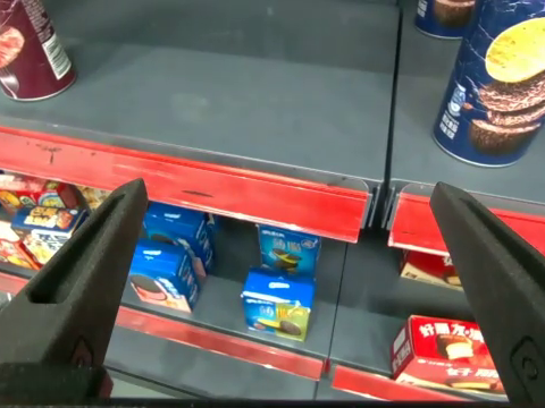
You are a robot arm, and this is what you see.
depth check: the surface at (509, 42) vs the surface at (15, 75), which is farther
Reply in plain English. The surface at (15, 75) is the more distant one.
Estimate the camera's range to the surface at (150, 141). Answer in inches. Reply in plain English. Its depth is about 11.8 inches.
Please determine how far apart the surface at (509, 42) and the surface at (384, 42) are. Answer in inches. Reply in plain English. Just about 7.9 inches.
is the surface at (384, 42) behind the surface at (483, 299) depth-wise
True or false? True.
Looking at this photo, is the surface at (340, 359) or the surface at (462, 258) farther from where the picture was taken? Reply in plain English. It's the surface at (340, 359).
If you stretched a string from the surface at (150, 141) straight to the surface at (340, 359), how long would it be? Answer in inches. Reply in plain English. approx 17.1 inches
